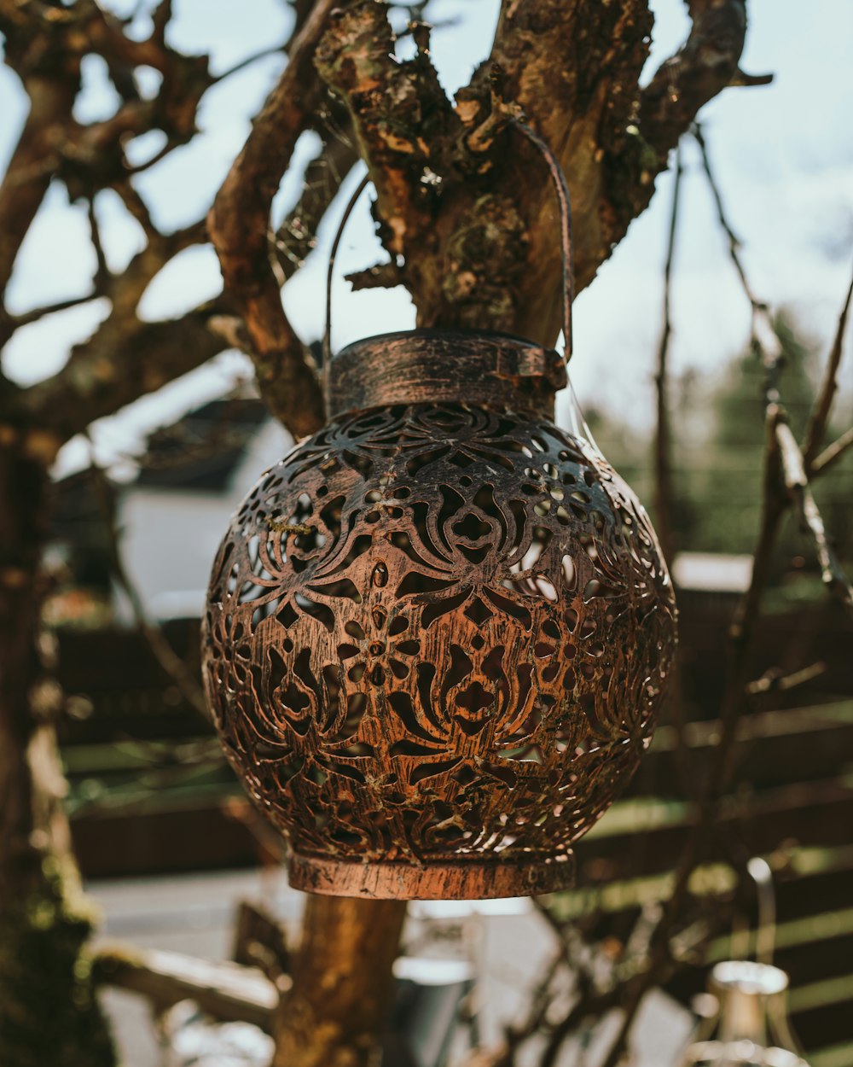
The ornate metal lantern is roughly 155 mm across.
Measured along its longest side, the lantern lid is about 84 mm.
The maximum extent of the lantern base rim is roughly 95 mm.
